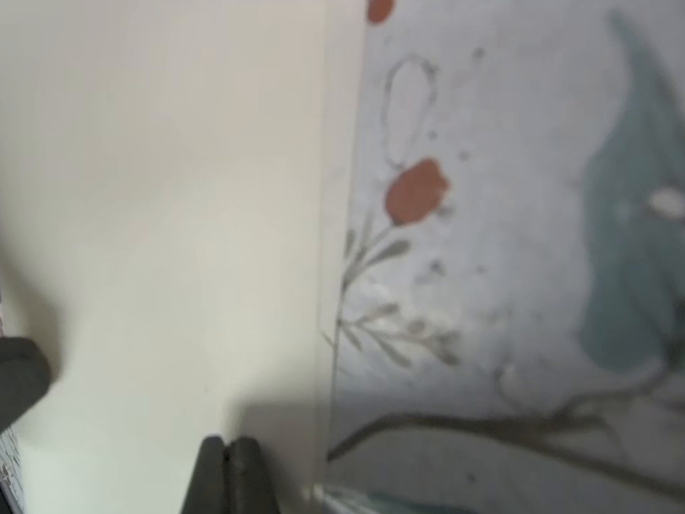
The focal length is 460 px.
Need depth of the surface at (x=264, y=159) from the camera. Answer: 74mm
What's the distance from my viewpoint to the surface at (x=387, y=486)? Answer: 79mm
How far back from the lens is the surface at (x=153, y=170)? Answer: 85mm
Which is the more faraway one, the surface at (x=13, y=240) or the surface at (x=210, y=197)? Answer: The surface at (x=13, y=240)
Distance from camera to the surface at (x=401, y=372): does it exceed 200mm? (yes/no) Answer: No
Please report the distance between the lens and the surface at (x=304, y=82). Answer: 67mm
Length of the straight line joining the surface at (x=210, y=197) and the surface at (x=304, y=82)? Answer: 27mm
